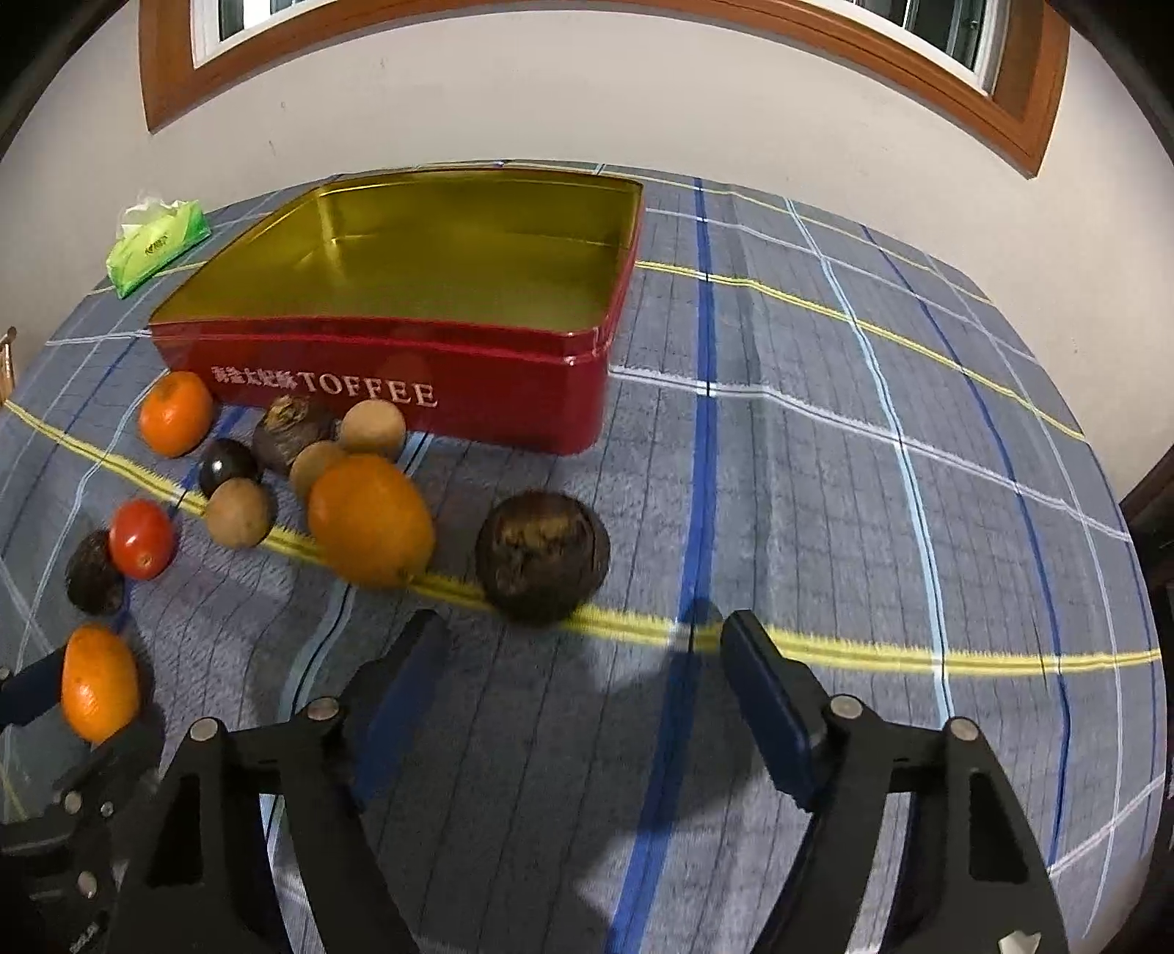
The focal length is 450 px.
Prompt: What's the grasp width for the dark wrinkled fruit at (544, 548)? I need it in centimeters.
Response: 3.5 cm or so.

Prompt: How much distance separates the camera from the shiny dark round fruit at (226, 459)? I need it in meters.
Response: 0.126 m or so.

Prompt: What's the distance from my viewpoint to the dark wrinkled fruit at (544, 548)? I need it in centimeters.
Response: Depth: 11.3 cm.

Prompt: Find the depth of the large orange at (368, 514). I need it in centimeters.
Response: 10.8 cm, roughly.

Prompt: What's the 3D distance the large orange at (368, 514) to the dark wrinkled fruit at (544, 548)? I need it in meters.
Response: Around 0.047 m.

